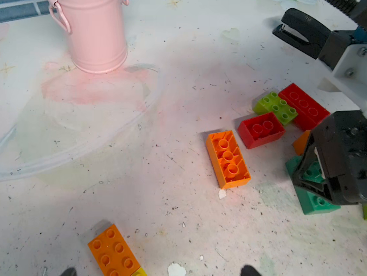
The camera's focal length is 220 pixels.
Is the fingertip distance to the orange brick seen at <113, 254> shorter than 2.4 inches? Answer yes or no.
No.
